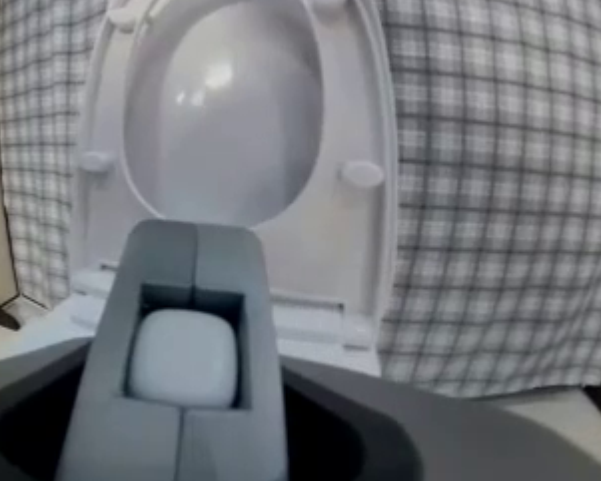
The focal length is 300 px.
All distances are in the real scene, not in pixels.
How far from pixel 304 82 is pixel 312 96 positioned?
20 mm

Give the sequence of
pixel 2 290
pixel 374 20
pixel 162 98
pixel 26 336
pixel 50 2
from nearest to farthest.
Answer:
pixel 26 336 < pixel 374 20 < pixel 162 98 < pixel 50 2 < pixel 2 290

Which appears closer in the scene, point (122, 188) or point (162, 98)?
point (122, 188)

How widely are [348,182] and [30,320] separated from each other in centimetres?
105.2

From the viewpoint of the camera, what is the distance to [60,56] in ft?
1.643

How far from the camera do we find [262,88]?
13.38 inches

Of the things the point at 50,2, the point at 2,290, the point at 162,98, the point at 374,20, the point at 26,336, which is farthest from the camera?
the point at 2,290

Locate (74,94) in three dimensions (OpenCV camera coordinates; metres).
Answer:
(-0.522, -0.356, 0.530)

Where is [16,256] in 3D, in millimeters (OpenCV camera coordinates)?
(-942, 92, 727)

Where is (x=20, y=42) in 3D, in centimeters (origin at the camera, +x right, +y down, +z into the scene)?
(-75.9, -58.0, 49.3)

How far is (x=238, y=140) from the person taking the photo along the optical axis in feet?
1.150

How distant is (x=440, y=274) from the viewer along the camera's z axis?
646 mm

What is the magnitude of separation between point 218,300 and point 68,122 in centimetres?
77.0

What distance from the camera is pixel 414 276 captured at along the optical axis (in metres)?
0.647

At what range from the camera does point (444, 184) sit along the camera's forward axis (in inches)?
23.16

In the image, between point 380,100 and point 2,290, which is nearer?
point 380,100

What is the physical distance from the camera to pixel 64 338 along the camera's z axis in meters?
0.251

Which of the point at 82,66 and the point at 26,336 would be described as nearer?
the point at 26,336

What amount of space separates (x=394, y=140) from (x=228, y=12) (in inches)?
10.20

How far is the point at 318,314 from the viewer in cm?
33.6

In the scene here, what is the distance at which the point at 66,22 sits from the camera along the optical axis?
47.1 centimetres

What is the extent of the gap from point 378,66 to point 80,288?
42.7 cm

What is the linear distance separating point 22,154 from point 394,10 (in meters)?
1.018
